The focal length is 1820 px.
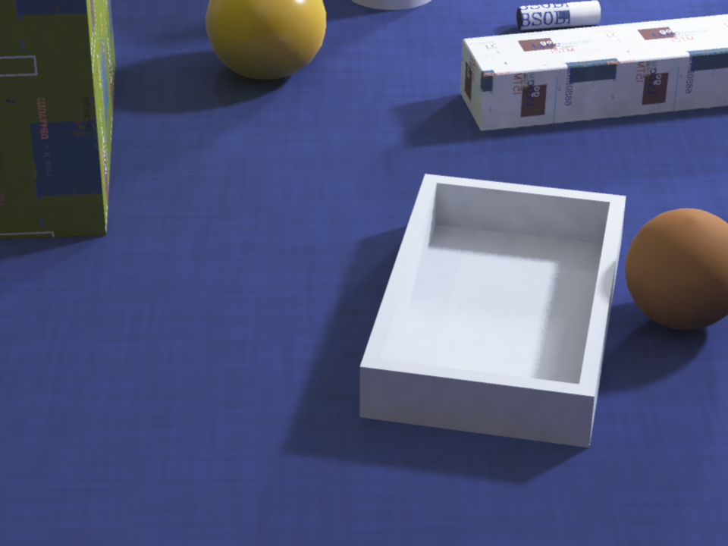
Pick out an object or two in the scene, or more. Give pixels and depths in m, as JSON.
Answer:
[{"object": "battery", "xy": [558, 15], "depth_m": 1.114}]

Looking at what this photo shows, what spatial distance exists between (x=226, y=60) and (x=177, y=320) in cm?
23.1

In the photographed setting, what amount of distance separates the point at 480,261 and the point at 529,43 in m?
0.179

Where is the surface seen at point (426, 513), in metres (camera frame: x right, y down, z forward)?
(0.026, 0.099, 0.752)

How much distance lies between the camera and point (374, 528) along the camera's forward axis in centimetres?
74.4

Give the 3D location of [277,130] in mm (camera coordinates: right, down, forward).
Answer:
(-48, -80, 1015)

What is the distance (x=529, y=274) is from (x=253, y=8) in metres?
0.243

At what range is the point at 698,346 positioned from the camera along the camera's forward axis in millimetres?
850

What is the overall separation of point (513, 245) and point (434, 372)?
14.8 cm

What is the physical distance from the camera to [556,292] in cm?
88.0

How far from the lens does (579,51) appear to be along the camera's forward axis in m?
1.020

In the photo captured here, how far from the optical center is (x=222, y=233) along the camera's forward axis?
0.926 metres

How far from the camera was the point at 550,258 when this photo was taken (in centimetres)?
90.5

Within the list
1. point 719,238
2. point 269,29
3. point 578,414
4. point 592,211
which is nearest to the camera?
point 578,414

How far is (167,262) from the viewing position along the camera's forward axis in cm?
90.4

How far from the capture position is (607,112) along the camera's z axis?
1.026 meters

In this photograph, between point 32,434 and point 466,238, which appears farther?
point 466,238
